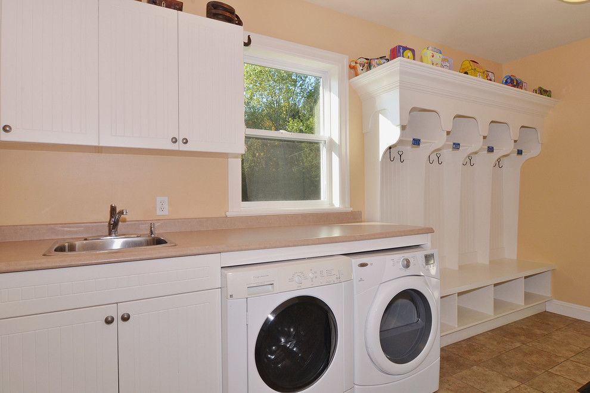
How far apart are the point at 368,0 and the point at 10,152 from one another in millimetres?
2389

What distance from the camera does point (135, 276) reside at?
142 centimetres

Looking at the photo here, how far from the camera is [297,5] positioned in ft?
8.45

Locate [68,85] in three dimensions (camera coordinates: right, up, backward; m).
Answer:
(-1.01, 0.50, -1.62)

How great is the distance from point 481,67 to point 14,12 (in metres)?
3.14

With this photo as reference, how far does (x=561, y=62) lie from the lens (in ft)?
11.2

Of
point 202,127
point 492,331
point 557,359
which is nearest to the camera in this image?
point 202,127

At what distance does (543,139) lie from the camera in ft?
11.6

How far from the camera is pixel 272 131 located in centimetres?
260

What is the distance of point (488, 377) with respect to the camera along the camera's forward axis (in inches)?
90.9

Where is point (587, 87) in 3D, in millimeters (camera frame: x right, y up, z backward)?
(2601, 966, -3227)

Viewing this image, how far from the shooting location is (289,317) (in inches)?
65.4

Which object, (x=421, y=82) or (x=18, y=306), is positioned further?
(x=421, y=82)

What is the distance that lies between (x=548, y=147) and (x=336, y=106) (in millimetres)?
2267

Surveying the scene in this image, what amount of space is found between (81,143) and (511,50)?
3783mm

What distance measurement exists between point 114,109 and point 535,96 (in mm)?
3417

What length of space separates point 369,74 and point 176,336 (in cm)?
211

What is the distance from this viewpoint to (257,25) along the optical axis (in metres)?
2.41

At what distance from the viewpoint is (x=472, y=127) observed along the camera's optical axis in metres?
3.13

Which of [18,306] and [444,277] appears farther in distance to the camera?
[444,277]

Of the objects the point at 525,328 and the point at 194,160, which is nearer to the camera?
the point at 194,160

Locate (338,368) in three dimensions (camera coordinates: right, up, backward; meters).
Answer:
(0.21, -0.83, -1.76)

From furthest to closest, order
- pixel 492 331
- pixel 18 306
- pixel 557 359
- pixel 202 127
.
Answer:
pixel 492 331
pixel 557 359
pixel 202 127
pixel 18 306
